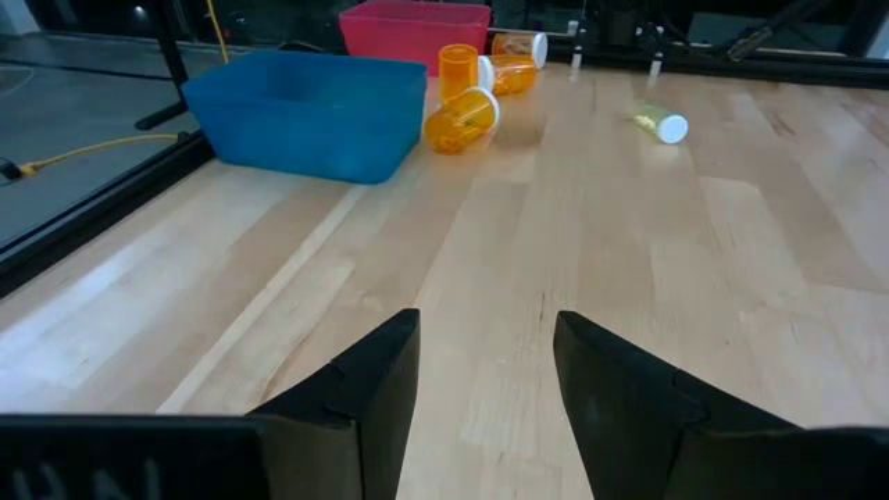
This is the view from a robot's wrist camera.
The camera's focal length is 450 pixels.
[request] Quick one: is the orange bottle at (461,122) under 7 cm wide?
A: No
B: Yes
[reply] B: Yes
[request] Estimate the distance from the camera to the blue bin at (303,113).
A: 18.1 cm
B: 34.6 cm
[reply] B: 34.6 cm
